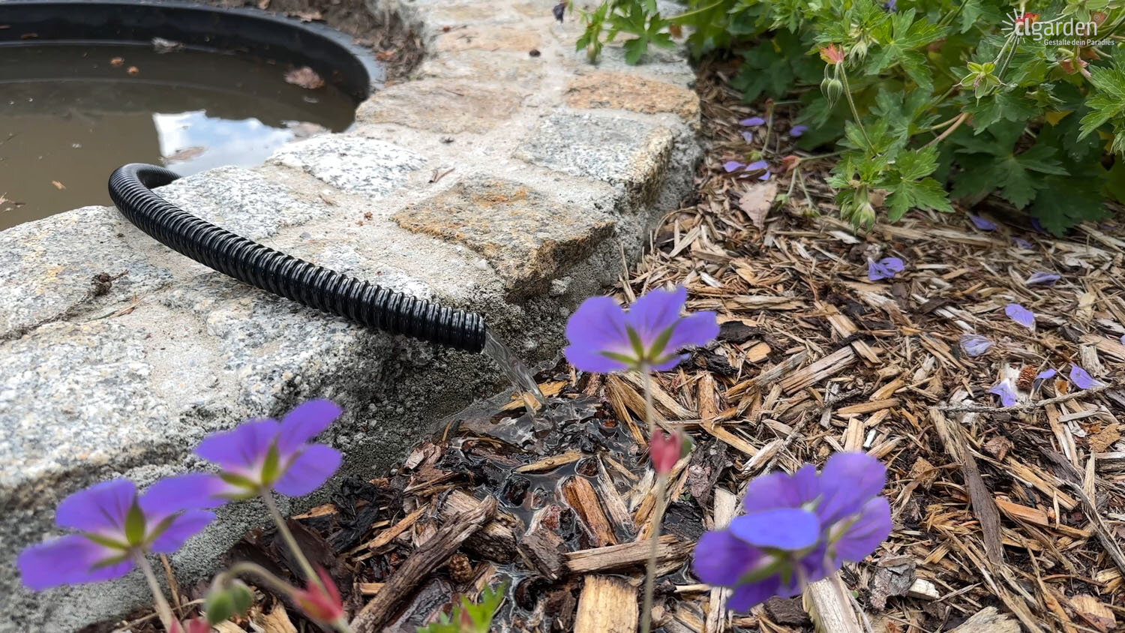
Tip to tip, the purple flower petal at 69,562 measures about 2.4 centimetres.
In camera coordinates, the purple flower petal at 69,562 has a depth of 20.9 centimetres.
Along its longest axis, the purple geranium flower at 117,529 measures 4.3 centimetres.
